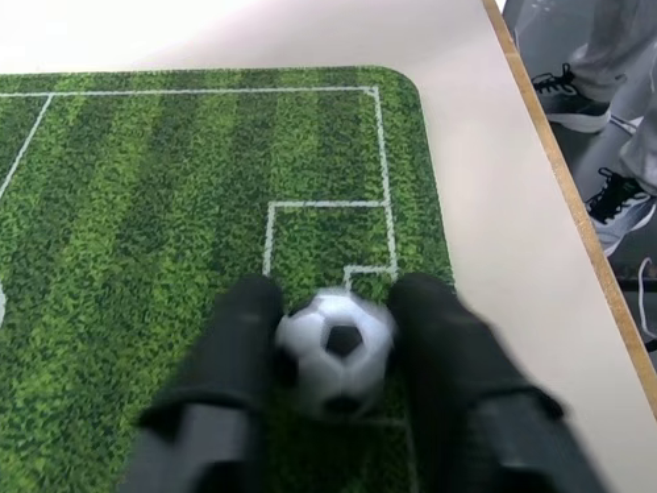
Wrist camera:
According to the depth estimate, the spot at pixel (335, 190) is 14.3cm from the camera.
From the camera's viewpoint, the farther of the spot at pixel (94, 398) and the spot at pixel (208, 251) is the spot at pixel (208, 251).
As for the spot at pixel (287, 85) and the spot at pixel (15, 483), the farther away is the spot at pixel (287, 85).
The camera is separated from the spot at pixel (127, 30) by 21.8cm.
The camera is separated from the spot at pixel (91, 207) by 14.0cm.
